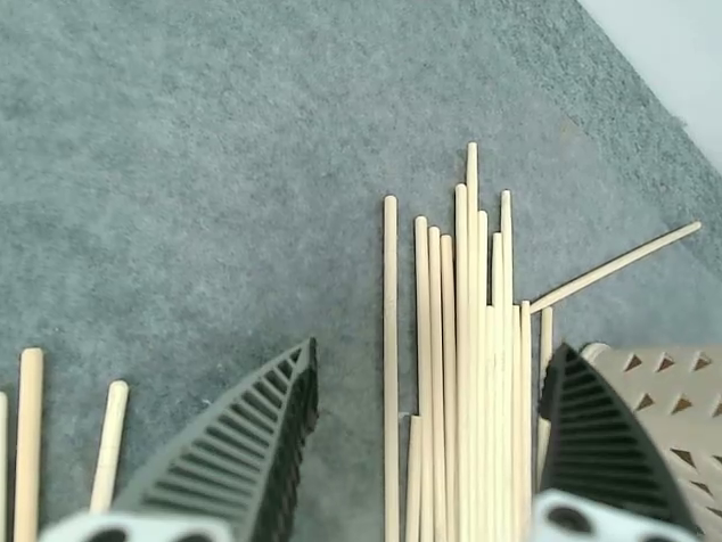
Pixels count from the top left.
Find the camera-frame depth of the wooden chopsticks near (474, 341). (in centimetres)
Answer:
Roughly 24.4 centimeters
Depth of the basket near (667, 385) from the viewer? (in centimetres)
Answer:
Roughly 23.4 centimeters
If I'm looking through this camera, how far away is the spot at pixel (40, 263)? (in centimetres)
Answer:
Roughly 16.2 centimeters
